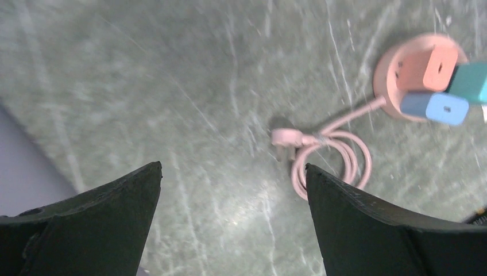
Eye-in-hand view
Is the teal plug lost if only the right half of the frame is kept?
no
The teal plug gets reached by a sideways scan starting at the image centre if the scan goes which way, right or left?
right
